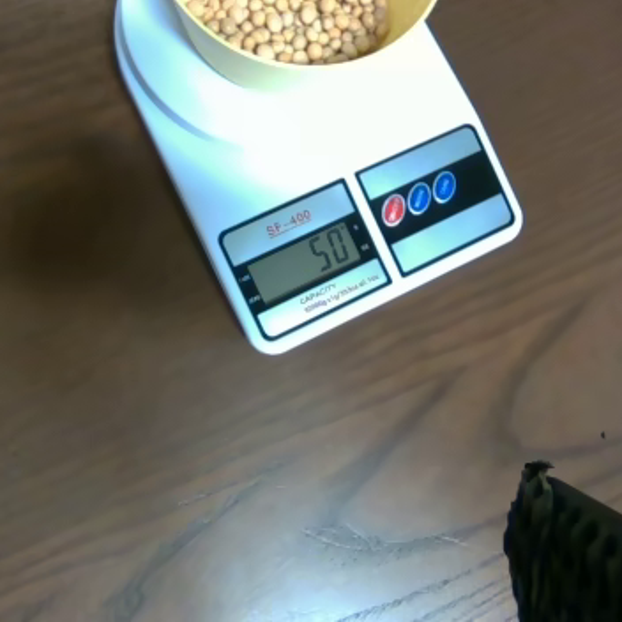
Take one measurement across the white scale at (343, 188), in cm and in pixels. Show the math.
True span ≈ 15.1 cm
Opposite edges: (173, 183), (443, 55)
Span in the image = √((443 − 173)² + (183 − 55)²) = 299 px
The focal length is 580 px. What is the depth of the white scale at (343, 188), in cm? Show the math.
Depth = focal length × true span / span in the image = 580 × 15.1 / 299 = 29.3 cm
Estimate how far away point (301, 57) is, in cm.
24.7
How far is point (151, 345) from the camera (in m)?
0.28
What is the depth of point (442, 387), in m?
0.28
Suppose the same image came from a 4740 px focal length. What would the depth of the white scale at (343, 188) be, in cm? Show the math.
Depth = focal length × true span / span in the image = 4740 × 15.1 / 299 = 239.4 cm
